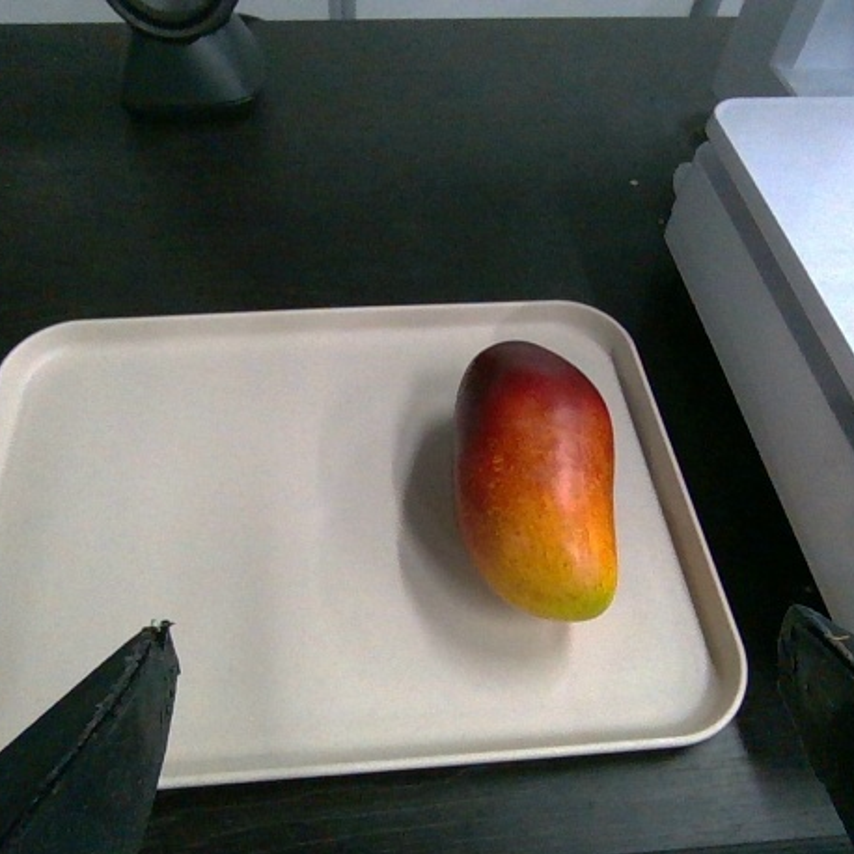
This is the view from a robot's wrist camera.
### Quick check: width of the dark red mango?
Something like 5.7 centimeters.

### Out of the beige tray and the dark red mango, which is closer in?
The dark red mango is closer to the camera.

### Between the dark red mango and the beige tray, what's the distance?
Somewhere around 14.5 centimeters.

